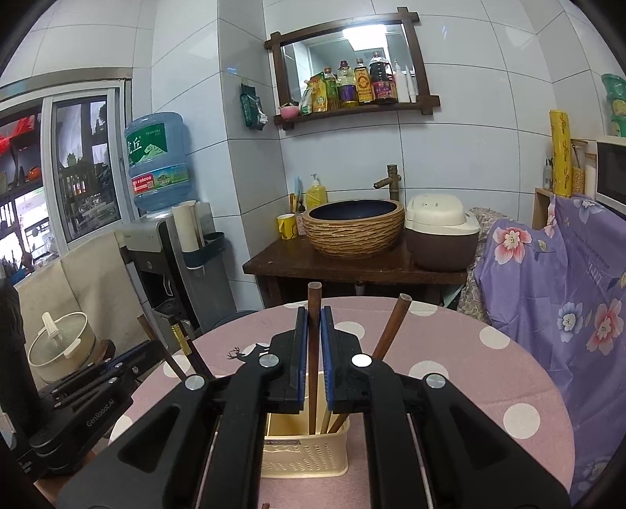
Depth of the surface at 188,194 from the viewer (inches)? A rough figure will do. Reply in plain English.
The z-distance from the camera to the surface at 188,194 is 35 inches.
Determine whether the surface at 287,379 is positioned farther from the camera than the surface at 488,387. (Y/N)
N.
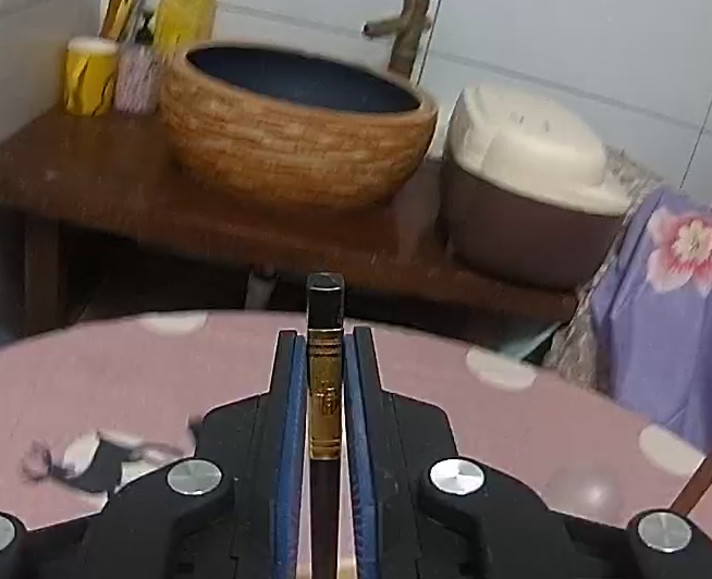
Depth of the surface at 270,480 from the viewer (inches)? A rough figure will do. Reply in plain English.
The z-distance from the camera to the surface at 270,480 is 3 inches.
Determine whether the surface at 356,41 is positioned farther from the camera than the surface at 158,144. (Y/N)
Y.
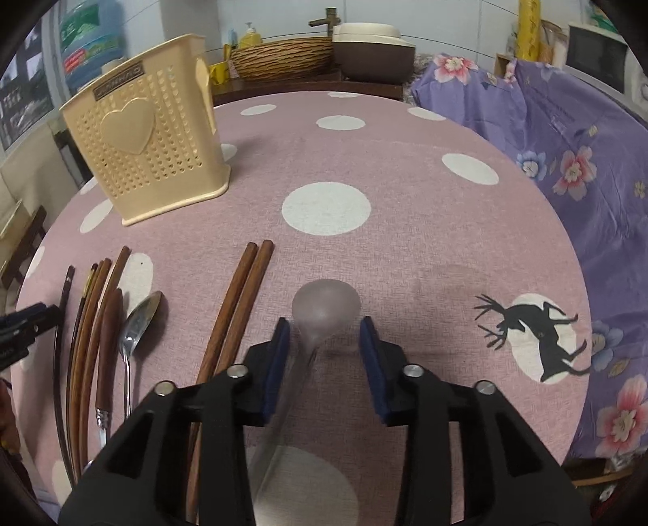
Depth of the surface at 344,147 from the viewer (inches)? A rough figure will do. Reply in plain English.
The z-distance from the camera to the surface at 344,147 is 11 inches.
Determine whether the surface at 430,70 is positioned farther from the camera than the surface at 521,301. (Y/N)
Y.
